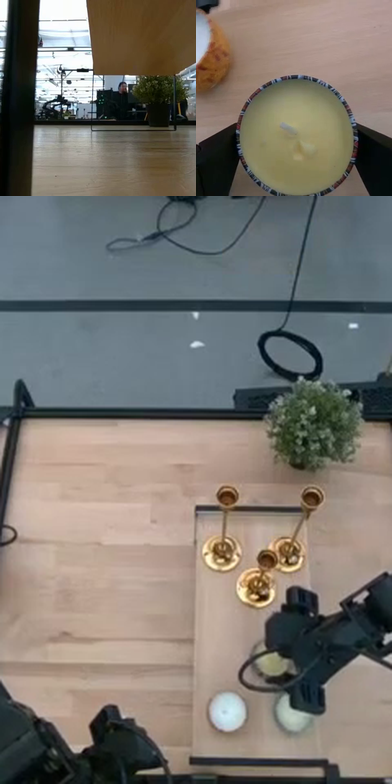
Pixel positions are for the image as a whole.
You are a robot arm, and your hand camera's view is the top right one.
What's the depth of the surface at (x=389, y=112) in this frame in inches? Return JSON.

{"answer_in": 4.7}

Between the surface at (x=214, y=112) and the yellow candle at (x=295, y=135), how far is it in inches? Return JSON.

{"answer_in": 3.0}

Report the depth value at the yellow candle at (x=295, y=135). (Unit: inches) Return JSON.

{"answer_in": 3.4}

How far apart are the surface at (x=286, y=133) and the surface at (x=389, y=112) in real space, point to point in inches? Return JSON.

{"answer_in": 2.9}

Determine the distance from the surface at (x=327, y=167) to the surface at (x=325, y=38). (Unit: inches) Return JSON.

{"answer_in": 3.8}

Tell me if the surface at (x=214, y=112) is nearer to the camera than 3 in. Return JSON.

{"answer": false}

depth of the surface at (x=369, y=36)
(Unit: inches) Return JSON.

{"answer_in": 5.3}

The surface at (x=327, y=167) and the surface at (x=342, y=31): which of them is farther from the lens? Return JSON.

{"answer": "surface at (x=342, y=31)"}

